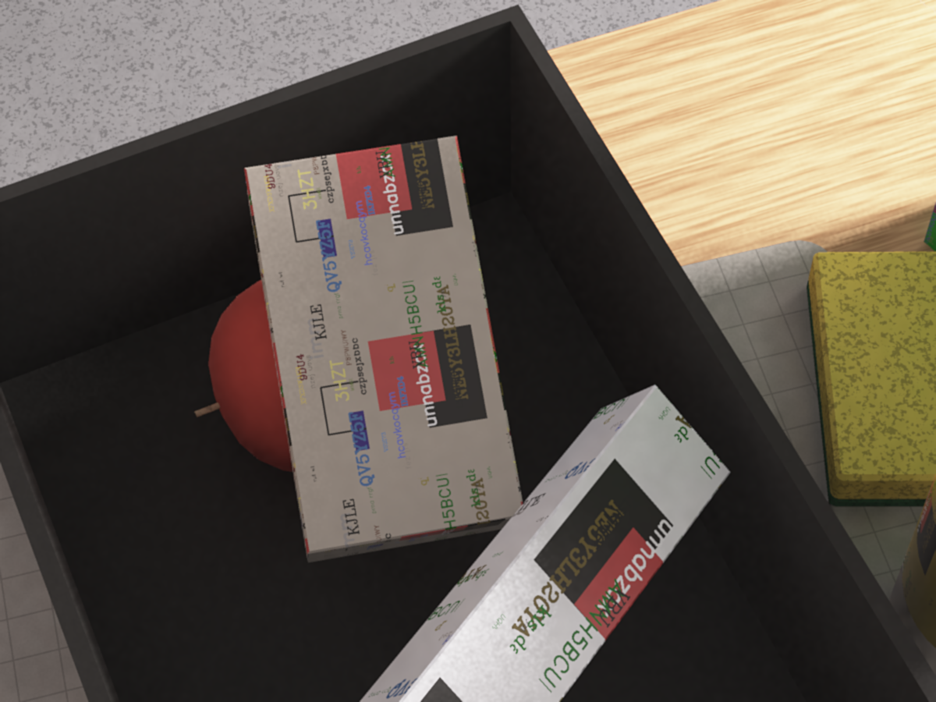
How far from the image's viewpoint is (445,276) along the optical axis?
0.711m

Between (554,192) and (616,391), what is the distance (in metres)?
0.090

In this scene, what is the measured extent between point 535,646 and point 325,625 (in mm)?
171

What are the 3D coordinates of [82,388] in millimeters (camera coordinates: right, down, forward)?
(-168, 16, 858)

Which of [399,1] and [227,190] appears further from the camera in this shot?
[399,1]

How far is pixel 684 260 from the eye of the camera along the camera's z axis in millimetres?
895

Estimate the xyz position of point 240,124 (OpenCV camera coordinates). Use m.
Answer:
(-0.091, -0.091, 0.791)

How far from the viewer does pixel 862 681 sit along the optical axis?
2.309ft

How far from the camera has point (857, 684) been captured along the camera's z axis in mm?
710

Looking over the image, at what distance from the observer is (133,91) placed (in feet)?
6.288

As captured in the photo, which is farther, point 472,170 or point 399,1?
point 399,1

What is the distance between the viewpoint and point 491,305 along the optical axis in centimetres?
87.7

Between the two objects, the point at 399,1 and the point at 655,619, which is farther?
the point at 399,1

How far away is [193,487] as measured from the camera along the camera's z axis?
2.726ft

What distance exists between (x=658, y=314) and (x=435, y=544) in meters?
0.136

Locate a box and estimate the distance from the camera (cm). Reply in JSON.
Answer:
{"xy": [383, 348], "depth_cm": 70.5}

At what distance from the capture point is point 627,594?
67.0 centimetres

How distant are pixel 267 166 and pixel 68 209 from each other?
0.116 metres
